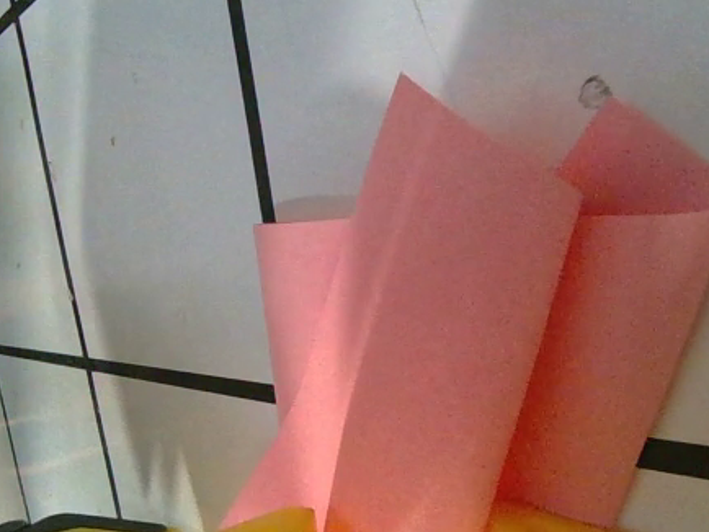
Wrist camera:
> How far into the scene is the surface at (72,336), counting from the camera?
195 mm or so.
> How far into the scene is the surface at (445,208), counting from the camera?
72 mm or so.
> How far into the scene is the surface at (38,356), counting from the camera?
222 mm or so.
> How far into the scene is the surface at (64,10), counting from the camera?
161 mm or so.
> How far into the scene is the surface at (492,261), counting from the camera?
71 mm or so.
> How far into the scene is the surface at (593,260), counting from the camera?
70 mm or so.
